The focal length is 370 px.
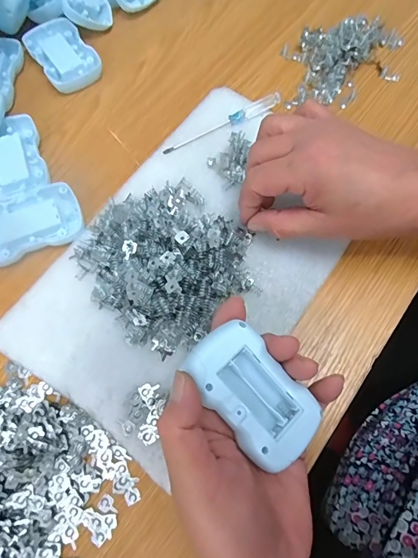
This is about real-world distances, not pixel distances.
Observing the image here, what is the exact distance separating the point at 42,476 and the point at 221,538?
137 mm

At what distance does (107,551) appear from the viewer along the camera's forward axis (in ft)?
0.786

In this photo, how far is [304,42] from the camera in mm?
386

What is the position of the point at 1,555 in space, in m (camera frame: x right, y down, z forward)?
(-0.130, 0.173, 0.231)

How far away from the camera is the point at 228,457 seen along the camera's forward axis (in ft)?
0.659

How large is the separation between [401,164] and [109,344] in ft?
0.770

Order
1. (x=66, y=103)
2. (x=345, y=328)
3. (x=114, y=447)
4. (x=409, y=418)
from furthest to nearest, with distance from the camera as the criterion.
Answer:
(x=66, y=103) → (x=409, y=418) → (x=345, y=328) → (x=114, y=447)

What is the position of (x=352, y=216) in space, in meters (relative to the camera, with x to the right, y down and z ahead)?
(0.094, -0.041, 0.241)

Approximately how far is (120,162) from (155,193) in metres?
0.060

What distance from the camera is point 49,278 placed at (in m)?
0.296

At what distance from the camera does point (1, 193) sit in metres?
0.318

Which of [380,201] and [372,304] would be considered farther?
[372,304]

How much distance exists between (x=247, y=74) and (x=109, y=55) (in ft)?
0.479

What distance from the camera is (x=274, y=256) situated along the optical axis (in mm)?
299

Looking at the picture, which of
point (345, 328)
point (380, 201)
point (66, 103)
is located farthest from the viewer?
point (66, 103)

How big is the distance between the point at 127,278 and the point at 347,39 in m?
0.349

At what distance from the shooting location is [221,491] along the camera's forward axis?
184 mm

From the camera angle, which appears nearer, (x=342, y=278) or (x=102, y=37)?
(x=342, y=278)

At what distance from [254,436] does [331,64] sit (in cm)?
36.4

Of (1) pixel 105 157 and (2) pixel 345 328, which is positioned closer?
(2) pixel 345 328

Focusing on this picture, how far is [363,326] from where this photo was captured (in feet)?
0.940

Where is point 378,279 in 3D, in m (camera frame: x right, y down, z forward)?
(0.138, 0.001, 0.302)

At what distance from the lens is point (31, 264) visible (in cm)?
30.2
